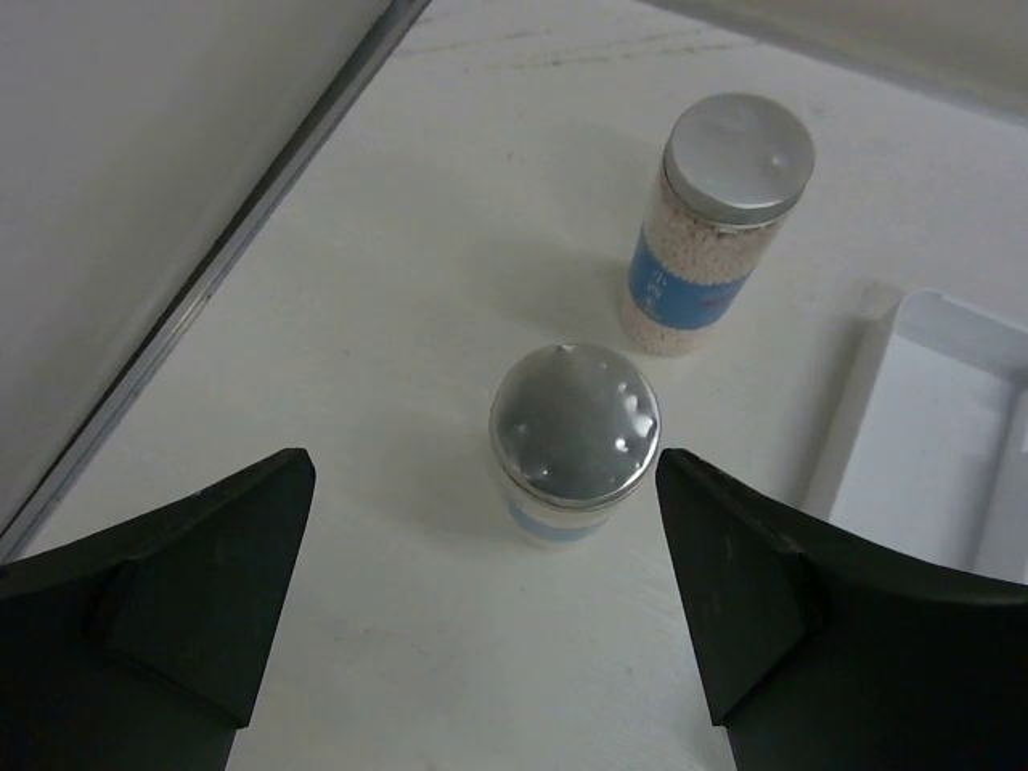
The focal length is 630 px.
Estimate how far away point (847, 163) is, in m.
0.42
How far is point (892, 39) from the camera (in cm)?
44.6
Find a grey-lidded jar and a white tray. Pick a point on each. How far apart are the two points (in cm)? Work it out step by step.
Grey-lidded jar: at (575, 413), depth ≈ 20.9 cm
White tray: at (922, 469), depth ≈ 34.9 cm
Difference in the image plane ≈ 21.5 cm
Depth difference = 34.9 − 20.9 = 14.0 cm
Total distance = √(difference in the image plane² + depth difference²) = √(21.5² + 14.0²) = 25.7 cm
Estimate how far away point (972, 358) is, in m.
0.36
